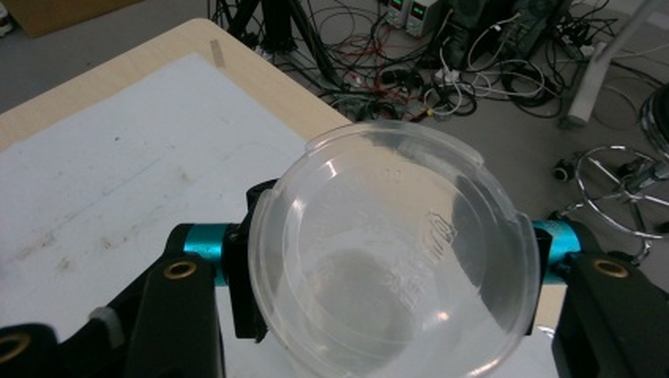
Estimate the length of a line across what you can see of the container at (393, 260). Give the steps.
Physical span: about 6.5 cm
Edges: (250, 249), (535, 249)
Span in pixels = 535 - 250 = 285 px
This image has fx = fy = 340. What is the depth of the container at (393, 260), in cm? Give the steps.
Distance from the camera = focal length * physical span / span in pixels = 340 * 6.5 / 285 = 7.8 cm
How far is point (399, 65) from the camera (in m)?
1.43
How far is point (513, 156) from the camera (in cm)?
121.2
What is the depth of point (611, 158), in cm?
116.6
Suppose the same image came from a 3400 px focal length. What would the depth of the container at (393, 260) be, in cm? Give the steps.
Distance from the camera = focal length * physical span / span in pixels = 3400 * 6.5 / 285 = 77.5 cm
